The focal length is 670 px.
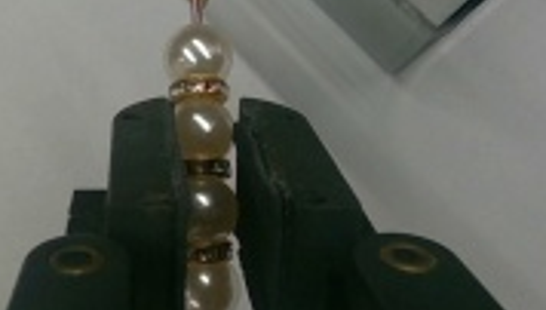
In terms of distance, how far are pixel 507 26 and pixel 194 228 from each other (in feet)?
0.408

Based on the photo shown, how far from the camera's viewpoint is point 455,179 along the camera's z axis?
0.179 metres

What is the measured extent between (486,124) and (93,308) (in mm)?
140

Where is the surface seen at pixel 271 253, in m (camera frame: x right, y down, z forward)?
(-0.001, 0.012, 0.081)

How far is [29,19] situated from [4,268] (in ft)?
0.221

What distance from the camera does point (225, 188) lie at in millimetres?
95

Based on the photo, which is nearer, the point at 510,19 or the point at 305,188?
the point at 305,188

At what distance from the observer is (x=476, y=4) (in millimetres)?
184

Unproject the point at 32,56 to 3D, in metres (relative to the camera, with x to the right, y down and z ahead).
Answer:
(-0.065, -0.027, 0.173)

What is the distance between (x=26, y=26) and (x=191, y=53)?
98mm

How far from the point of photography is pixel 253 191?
89 millimetres

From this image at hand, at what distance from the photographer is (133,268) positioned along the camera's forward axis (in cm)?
7.2

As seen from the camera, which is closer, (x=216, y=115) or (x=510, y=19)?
(x=216, y=115)

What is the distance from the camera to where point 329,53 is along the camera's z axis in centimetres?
18.0

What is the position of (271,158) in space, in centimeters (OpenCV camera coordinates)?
(-0.1, 0.0, 8.6)

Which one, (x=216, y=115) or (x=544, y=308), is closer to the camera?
(x=216, y=115)

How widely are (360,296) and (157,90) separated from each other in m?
0.117

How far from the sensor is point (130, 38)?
17.6cm

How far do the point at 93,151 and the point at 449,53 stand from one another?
0.096 m

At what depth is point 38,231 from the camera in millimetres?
166

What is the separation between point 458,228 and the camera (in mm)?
178
